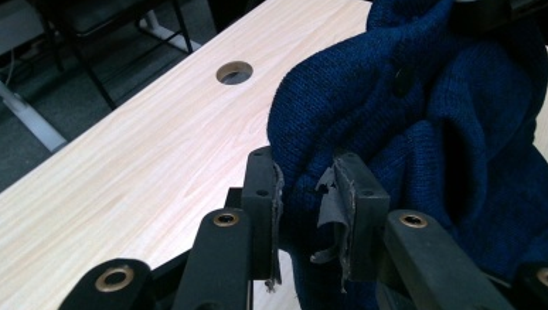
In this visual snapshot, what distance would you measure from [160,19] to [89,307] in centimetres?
197.7

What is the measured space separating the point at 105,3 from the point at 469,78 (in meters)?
1.205

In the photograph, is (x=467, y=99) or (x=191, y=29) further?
(x=191, y=29)

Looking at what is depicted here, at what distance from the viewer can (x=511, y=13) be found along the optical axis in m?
0.120

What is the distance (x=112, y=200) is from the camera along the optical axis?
30.3 cm

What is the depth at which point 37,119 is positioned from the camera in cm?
130.0

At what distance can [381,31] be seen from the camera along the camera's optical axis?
11.2 centimetres

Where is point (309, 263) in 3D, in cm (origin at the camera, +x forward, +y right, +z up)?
(9.1, 1.1, -3.3)

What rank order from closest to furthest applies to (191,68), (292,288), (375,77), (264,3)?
(375,77), (292,288), (191,68), (264,3)

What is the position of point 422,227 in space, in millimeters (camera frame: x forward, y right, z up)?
(66, 32, -16)

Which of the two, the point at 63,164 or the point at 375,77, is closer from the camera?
the point at 375,77

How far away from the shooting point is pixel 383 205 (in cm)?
7.2

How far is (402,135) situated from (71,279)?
0.944ft

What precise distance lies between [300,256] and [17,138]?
63.28 inches

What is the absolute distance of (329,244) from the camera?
0.293ft

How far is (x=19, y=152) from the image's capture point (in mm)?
1222

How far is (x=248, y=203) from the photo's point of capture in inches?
3.01

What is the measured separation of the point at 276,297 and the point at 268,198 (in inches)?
7.38

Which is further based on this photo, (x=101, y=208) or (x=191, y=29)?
(x=191, y=29)

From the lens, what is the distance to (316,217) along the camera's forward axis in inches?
3.55

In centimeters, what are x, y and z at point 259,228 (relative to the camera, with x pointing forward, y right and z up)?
(7.8, -0.4, -1.9)

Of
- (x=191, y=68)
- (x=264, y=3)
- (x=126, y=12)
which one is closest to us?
(x=191, y=68)

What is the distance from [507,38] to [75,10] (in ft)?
3.910
